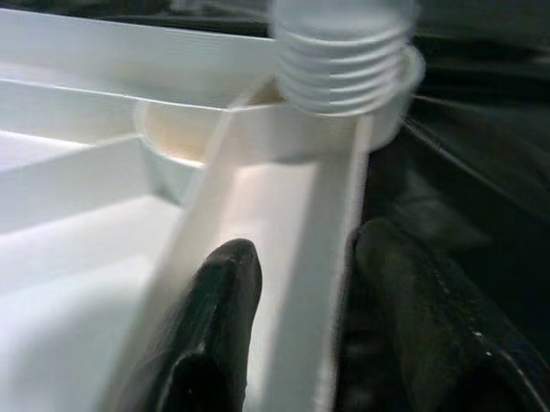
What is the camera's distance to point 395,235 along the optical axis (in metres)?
0.09

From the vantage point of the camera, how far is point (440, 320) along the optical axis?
0.06m

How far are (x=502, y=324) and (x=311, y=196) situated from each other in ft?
0.35

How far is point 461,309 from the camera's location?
6.0 centimetres

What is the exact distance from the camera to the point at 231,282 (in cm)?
7.9

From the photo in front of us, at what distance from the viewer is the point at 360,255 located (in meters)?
0.09

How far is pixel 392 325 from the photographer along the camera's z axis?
0.253 ft

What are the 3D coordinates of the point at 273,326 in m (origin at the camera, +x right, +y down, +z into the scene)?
(-0.001, 0.036, 0.103)

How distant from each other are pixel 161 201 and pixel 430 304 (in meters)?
0.15

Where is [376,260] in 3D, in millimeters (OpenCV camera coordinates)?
(24, 13, 85)

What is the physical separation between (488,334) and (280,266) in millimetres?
78

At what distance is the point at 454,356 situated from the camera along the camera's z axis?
5.8cm

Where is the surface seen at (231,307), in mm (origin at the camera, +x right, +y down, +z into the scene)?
(-10, 21, 72)

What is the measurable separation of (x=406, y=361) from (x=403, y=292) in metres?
0.01

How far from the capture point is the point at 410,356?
0.07m

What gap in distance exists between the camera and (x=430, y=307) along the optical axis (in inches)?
2.49

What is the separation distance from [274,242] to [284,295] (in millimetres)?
29
